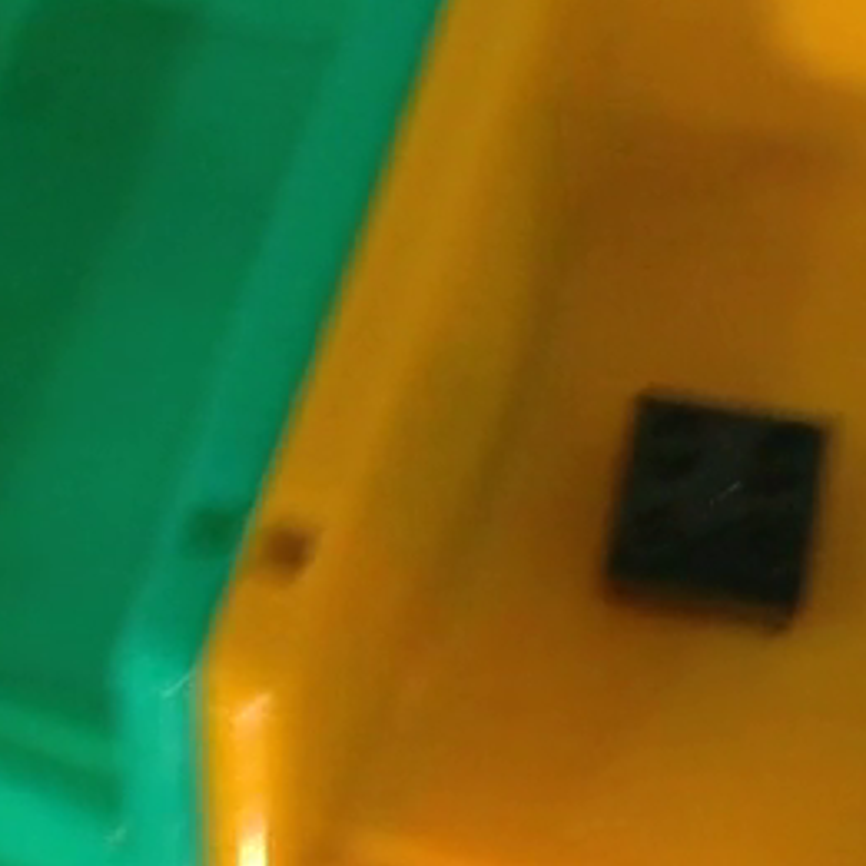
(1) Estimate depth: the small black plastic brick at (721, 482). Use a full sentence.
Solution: The small black plastic brick at (721, 482) appears at a camera distance of 20.4 cm.
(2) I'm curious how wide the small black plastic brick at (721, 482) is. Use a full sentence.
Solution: The width across the small black plastic brick at (721, 482) works out to 3.0 cm.
